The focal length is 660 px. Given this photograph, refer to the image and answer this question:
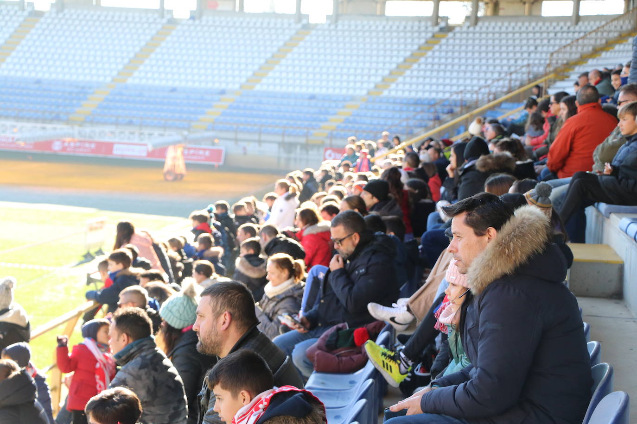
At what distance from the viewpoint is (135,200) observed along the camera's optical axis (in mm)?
17234

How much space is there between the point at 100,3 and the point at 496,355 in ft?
118

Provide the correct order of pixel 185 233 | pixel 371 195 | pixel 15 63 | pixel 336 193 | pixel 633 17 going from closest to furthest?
pixel 371 195 → pixel 336 193 → pixel 185 233 → pixel 633 17 → pixel 15 63

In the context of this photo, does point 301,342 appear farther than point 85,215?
No

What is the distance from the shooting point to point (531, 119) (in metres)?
9.98

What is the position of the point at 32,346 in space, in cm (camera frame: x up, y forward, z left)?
(-151, 741, 320)

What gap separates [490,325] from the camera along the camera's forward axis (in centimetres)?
202

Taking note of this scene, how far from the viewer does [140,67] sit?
29.9m

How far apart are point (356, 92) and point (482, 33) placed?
5604 millimetres

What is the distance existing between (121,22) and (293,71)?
10.0 m

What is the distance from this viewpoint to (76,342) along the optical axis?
24.5ft

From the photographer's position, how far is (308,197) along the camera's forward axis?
11.6 metres

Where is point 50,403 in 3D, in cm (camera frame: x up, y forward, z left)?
(-128, 441, 179)

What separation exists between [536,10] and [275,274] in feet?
88.6

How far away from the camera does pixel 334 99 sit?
26609 mm

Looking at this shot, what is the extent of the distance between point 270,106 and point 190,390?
938 inches

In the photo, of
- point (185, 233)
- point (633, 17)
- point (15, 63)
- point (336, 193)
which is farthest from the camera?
point (15, 63)

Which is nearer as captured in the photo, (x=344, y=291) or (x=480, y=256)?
(x=480, y=256)

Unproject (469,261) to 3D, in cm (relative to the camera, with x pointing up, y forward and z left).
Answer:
(-17, 227, -52)

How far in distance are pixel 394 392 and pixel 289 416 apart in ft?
7.18

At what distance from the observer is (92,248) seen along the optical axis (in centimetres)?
1175

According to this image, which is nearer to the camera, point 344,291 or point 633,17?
point 344,291

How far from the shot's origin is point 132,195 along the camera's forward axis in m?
18.0
